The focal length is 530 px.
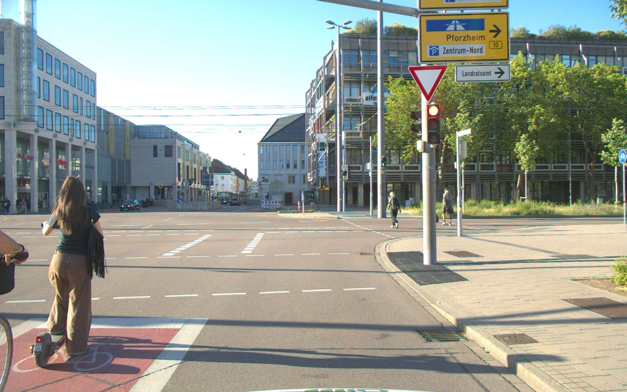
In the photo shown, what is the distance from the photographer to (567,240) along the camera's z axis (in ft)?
51.0

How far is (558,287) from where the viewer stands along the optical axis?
8060 mm

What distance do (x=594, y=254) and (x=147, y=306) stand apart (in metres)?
10.0

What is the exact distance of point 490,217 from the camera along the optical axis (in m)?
29.4

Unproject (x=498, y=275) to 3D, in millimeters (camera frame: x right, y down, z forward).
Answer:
(3210, 1401, 9388)

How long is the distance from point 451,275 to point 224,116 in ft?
95.6

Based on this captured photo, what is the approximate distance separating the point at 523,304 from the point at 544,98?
2427 inches

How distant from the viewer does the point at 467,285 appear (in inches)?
337

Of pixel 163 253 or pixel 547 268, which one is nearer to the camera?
pixel 547 268

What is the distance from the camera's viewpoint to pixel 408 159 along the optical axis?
223ft

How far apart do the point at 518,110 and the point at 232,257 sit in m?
52.1

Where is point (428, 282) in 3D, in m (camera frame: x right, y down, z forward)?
(1.89, 1.46, 9.09)

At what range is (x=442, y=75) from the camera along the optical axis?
11.2 metres

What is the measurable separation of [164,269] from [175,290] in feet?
7.70

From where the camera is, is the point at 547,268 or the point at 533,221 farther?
the point at 533,221

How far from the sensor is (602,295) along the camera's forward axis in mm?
7383

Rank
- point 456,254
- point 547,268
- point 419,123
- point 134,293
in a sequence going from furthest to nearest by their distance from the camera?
point 419,123, point 456,254, point 547,268, point 134,293

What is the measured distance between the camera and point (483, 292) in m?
8.00

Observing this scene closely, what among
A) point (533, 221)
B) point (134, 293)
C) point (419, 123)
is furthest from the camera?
point (419, 123)

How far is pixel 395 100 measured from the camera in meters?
56.4

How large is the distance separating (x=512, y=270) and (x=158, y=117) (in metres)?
30.6

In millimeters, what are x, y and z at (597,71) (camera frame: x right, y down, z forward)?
(30573, -12694, 57856)

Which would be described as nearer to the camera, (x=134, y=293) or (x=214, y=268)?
(x=134, y=293)
